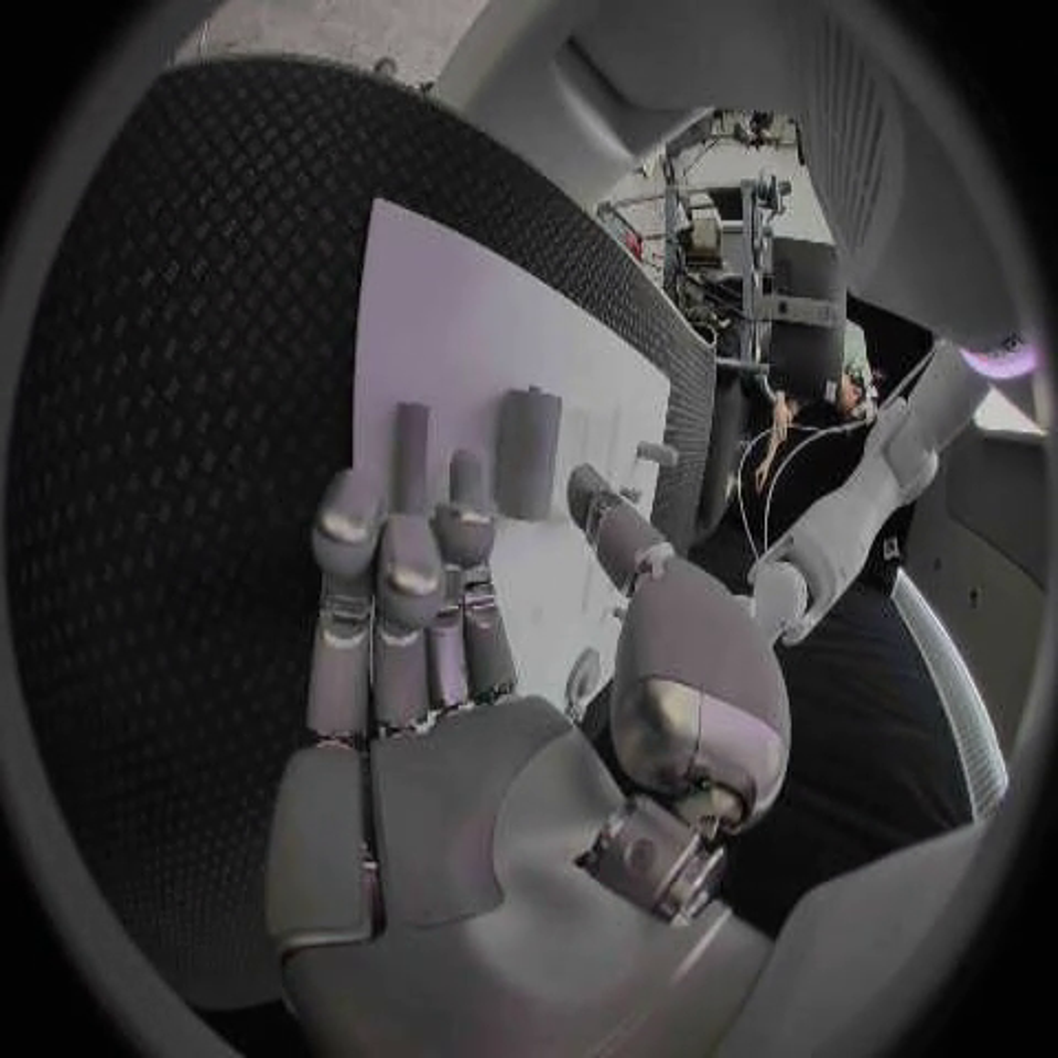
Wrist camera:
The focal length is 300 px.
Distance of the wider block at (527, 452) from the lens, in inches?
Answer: 6.6
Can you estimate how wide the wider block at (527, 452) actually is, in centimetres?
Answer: 3.6
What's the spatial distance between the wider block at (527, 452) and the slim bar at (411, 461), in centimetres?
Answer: 6.7
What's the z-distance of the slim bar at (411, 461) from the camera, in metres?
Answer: 0.127
